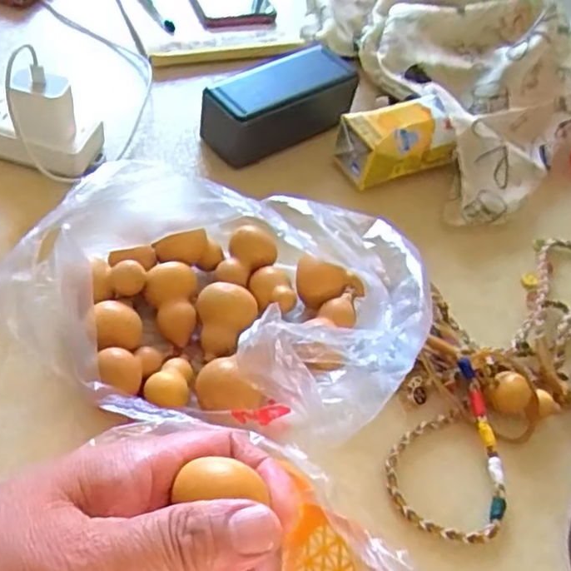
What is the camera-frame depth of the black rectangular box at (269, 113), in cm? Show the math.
Edges: (201, 139), (357, 71)
Physical size across the line of sight ≈ 14.2 cm
Apparent size = √((357 - 201)² + (139 - 71)²) = 170 px
Focal length ≈ 650 px
Depth = focal length × physical size / apparent size = 650 × 14.2 / 170 = 54.3 cm
